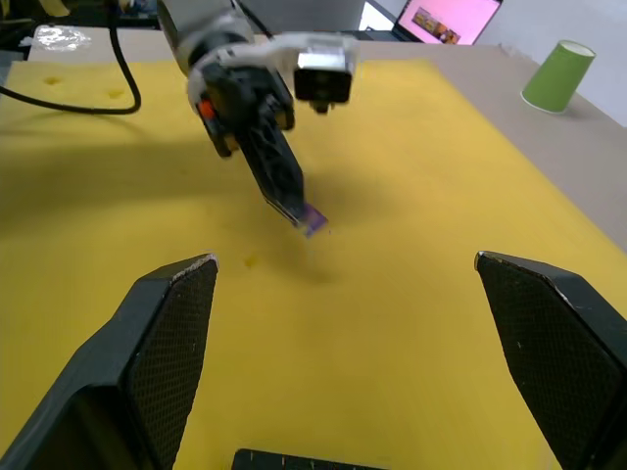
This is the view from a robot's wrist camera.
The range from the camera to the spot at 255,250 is 0.270m.
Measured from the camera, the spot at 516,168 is 0.414m away.
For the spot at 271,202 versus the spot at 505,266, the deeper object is the spot at 271,202.
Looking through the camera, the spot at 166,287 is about 0.072m away.
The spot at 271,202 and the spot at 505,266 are 0.173m apart.
